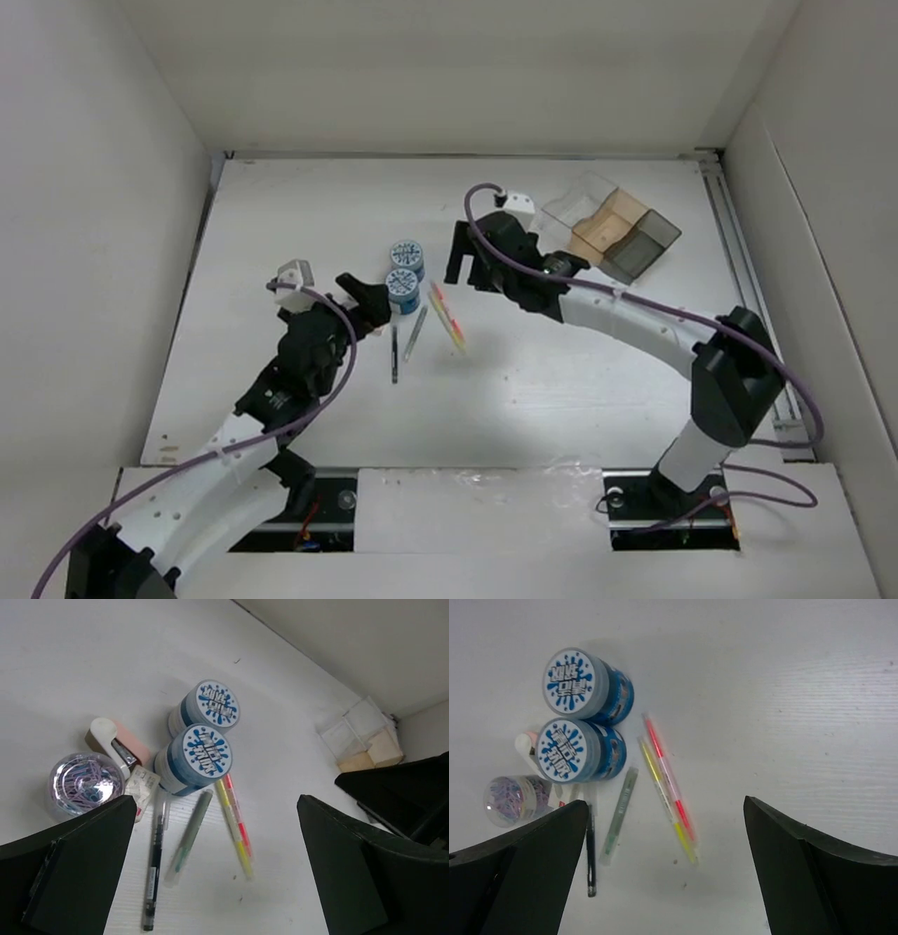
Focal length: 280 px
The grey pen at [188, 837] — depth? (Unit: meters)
0.309 metres

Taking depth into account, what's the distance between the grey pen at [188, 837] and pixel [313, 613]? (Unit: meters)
0.514 metres

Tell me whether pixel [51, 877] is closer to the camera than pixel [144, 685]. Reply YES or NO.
YES

